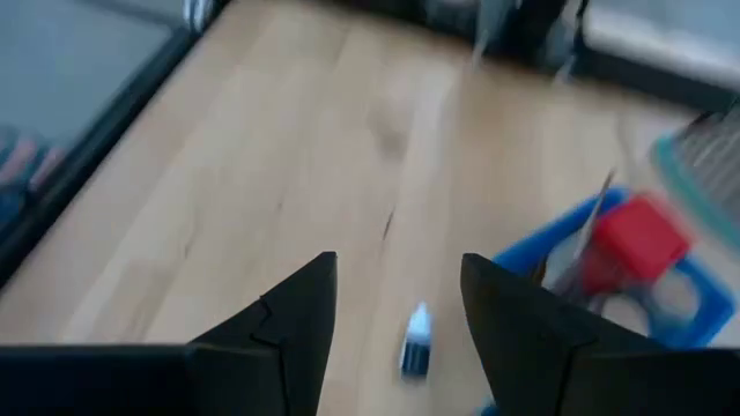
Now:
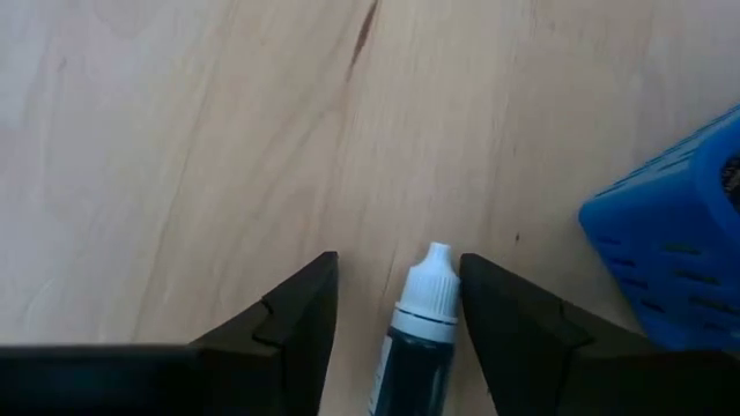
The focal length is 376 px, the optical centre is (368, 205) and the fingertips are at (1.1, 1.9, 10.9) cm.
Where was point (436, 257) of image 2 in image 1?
[422, 307]
